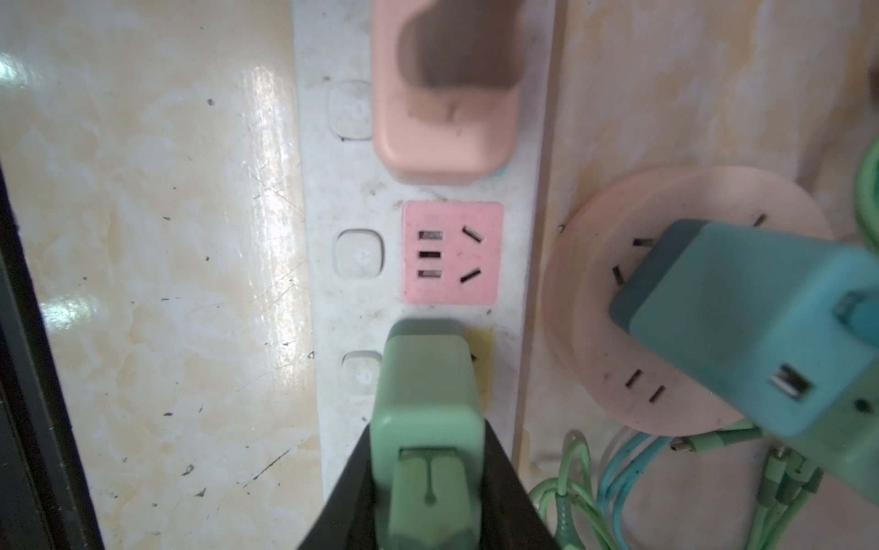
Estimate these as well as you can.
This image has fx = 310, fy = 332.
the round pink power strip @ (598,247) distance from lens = 0.11 m.
